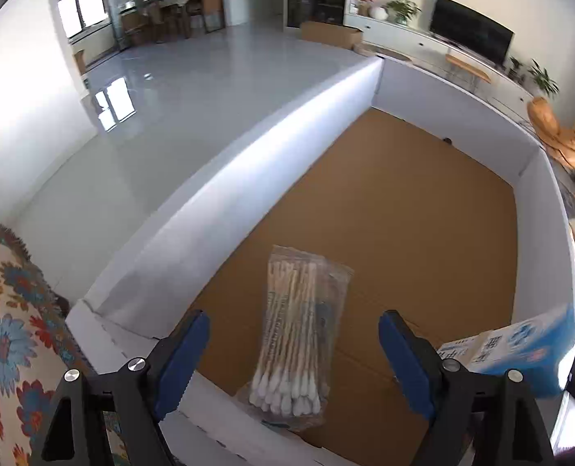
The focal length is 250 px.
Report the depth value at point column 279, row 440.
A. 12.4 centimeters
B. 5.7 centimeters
A

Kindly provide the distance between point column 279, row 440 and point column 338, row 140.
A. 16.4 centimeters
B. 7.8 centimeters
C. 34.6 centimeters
C

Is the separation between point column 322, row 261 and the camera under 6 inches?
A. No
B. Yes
A

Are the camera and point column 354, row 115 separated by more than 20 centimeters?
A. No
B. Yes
B

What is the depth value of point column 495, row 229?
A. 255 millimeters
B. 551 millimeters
A

